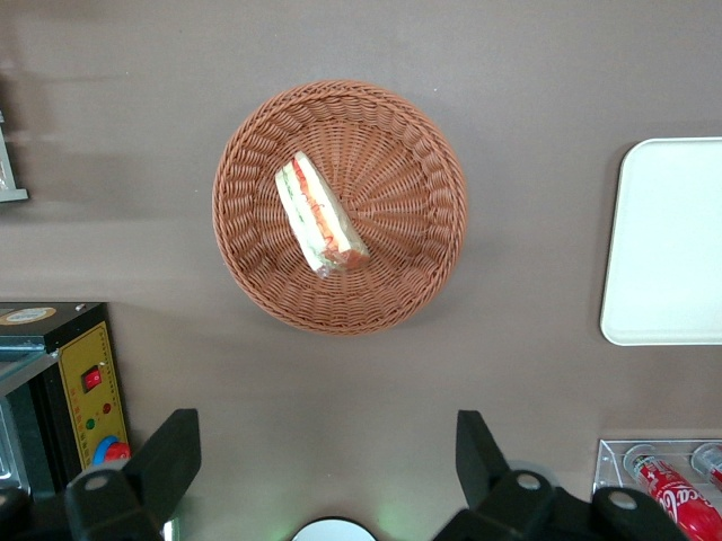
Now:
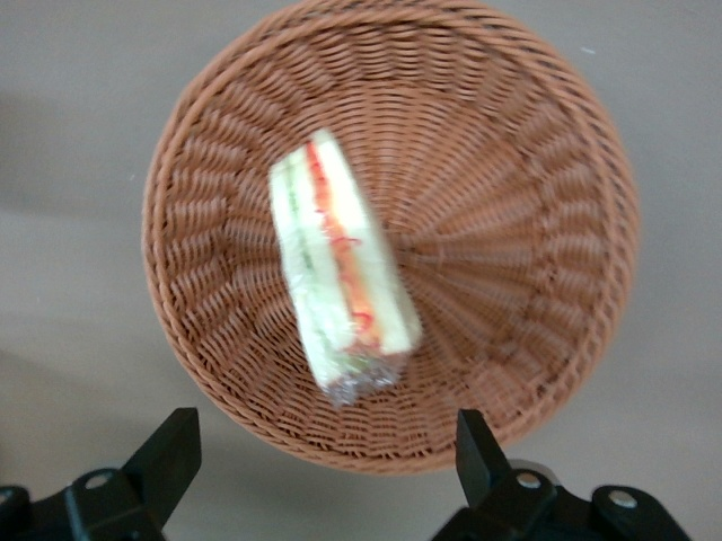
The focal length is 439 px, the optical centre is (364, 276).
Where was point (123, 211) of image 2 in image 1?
[193, 210]
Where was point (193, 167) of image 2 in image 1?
[235, 180]
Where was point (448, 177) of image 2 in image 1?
[369, 167]
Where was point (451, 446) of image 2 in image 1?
[393, 312]
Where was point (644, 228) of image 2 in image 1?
[482, 180]
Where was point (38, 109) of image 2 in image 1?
[141, 160]
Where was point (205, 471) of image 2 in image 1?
[258, 361]
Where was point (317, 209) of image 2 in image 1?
[302, 193]
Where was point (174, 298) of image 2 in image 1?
[233, 251]
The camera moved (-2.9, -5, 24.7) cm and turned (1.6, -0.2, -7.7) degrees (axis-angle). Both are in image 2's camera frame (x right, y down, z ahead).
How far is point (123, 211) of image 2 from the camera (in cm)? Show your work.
Same point in image 1: (193, 210)
Lens distortion: small
With the camera's turn undone = (193, 210) rotated by (-1.6, 0.2, 7.7) degrees = (205, 200)
Shift in x = 205 − 123 = 82 px
Pixels from centre = 205 − 364 = -159 px
Depth = (focal length × move right − pixels from centre × move ahead) ÷ shift = (439 × (-2.9) − (-159) × 24.7) ÷ 82 = (-1273.1 − (-3927.3)) ÷ 82 = 2654.2 ÷ 82 = 32.4 cm
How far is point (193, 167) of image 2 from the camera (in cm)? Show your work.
Same point in image 1: (235, 180)
Lens distortion: small
With the camera's turn undone = (235, 180) rotated by (-1.6, 0.2, 7.7) degrees = (251, 177)
Shift in x = 251 − 193 = 58 px
Pixels from centre = 251 − 364 = -113 px
Depth = (focal length × move right − pixels from centre × move ahead) ÷ shift = (439 × (-2.9) − (-113) × 24.7) ÷ 58 = (-1273.1 − (-2791.1)) ÷ 58 = 1518 ÷ 58 = 26.2 cm
